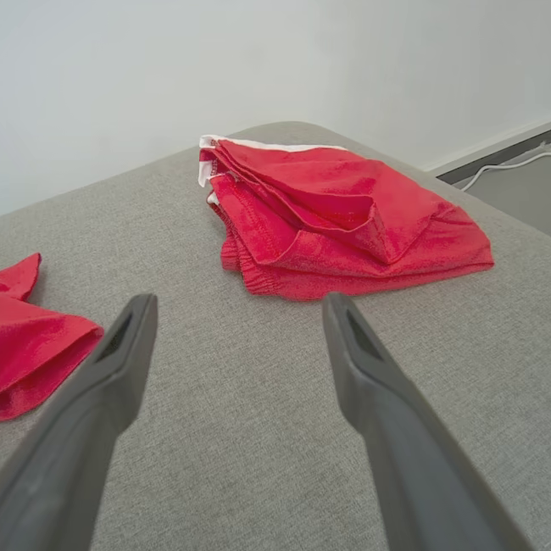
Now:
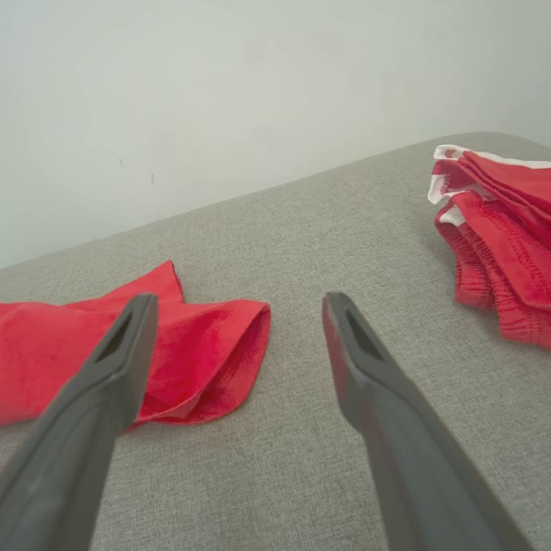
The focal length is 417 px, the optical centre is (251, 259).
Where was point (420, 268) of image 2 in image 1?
[204, 244]
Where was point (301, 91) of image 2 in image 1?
[123, 86]
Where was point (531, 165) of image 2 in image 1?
[290, 149]
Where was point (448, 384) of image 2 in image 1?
[208, 338]
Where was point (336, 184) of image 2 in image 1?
[151, 175]
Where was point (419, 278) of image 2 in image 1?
[201, 253]
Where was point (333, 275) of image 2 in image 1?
[129, 259]
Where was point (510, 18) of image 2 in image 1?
[308, 17]
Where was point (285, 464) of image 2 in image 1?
hidden
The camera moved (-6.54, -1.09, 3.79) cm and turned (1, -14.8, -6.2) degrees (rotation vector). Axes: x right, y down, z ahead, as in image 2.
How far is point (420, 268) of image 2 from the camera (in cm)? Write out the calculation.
Match in image 1: (204, 244)
Lens distortion: small
Corrected for the turn = (204, 244) rotated by (-1, 14.8, 6.2) degrees = (314, 252)
Parallax in x = 314 − 420 = -106 px
Pixels from centre = 314 − 251 = 63 px
Depth = (focal length × move right − pixels from centre × move ahead) / parallax = (417 × (-6.54) − 63 × 3.79) / (-106) = (-2727.18 − 238.77) / (-106) = -2965.95 / (-106) = 28.0 cm
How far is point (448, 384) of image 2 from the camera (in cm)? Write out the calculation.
Match in image 1: (208, 338)
Lens distortion: small
Corrected for the turn = (208, 338) rotated by (-1, 14.8, 6.2) degrees = (307, 347)
Parallax in x = 307 − 448 = -141 px
Pixels from centre = 307 − 251 = 56 px
Depth = (focal length × move right − pixels from centre × move ahead) / parallax = (417 × (-6.54) − 56 × 3.79) / (-141) = (-2727.18 − 212.24) / (-141) = -2939.42 / (-141) = 20.8 cm
